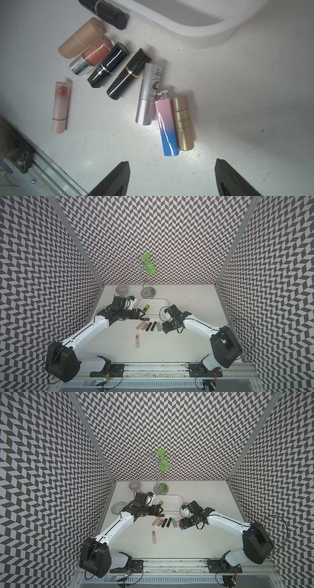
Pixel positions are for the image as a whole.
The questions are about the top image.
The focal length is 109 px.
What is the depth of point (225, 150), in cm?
14.0
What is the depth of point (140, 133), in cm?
17.4
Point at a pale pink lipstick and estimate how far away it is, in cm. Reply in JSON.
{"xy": [61, 108], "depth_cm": 19.7}
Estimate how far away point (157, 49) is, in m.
0.152
